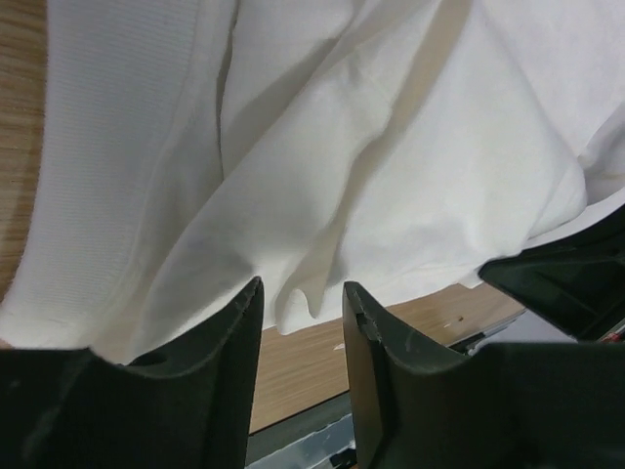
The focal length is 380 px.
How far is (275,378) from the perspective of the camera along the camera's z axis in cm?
28.2

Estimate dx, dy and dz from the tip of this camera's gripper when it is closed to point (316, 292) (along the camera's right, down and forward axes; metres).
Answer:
(0.005, 0.007, 0.021)

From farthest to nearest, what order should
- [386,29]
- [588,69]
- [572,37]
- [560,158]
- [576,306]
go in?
1. [576,306]
2. [560,158]
3. [588,69]
4. [572,37]
5. [386,29]

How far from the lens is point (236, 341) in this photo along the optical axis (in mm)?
91

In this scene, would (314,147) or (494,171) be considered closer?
(314,147)

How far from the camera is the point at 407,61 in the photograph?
109mm

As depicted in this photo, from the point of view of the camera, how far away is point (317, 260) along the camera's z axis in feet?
0.519

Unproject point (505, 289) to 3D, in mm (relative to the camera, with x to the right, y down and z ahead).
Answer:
(137, 38, 273)

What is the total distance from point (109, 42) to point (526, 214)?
0.706 ft

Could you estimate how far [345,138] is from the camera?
118 millimetres

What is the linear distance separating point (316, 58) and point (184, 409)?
0.084 meters

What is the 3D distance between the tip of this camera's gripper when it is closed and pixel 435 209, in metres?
0.068

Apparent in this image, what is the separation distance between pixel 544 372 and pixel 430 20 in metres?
0.099

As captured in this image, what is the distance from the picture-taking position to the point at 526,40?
0.424 ft

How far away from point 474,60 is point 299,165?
0.210ft

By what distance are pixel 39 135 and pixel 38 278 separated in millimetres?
42

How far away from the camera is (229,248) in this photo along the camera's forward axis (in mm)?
126

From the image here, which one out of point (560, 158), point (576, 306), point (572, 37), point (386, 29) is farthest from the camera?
point (576, 306)

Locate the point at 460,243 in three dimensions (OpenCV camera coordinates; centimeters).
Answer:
(7.9, 0.4, 20.6)

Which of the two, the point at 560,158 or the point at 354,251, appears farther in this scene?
the point at 560,158

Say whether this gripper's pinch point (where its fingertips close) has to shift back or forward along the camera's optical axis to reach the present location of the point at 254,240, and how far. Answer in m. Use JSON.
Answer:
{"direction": "back", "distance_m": 0.020}

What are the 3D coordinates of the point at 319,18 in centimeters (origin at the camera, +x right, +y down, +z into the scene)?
(0.1, -5.1, 8.9)

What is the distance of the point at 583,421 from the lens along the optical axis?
0.100 feet

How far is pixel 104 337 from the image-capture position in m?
0.136

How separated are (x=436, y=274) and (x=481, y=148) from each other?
0.313ft

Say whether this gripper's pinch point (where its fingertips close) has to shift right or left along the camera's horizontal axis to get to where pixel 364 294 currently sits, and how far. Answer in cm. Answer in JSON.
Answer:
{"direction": "right", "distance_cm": 2.0}

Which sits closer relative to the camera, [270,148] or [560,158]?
[270,148]
